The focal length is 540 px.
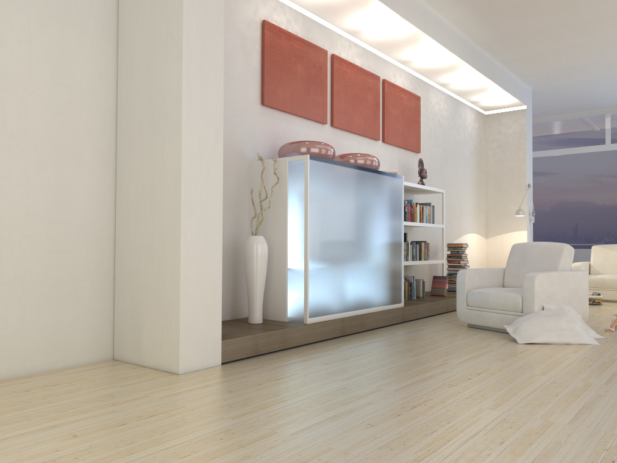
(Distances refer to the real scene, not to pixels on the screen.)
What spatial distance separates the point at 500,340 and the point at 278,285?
1.97 m

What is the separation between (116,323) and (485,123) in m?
7.86

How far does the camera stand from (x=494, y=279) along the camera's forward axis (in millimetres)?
5649

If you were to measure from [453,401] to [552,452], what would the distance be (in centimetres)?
73

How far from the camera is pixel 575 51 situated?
302 inches

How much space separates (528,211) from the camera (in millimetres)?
9319

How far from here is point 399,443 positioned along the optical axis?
2199mm

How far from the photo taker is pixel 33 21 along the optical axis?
339 centimetres

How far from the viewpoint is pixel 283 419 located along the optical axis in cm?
249

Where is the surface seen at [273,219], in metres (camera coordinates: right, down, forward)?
(-0.30, -0.10, 4.68)

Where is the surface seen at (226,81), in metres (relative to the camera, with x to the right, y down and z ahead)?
(-0.71, -1.30, 4.68)

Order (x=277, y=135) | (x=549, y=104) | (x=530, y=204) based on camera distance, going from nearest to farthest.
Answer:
(x=277, y=135), (x=530, y=204), (x=549, y=104)

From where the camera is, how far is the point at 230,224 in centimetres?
469

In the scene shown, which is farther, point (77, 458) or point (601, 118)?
point (601, 118)

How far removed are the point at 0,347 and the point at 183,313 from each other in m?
1.07

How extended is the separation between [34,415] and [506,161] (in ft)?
28.4

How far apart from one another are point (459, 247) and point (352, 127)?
2652 mm

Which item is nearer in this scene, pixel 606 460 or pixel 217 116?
pixel 606 460

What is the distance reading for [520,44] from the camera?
7.41m

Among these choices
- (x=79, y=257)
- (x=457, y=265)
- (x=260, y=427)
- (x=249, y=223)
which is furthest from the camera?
(x=457, y=265)

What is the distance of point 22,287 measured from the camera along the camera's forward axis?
10.9 feet

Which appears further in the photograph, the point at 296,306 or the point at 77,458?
the point at 296,306

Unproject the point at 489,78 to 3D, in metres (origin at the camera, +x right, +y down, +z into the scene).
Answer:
(2.62, -2.21, 7.83)
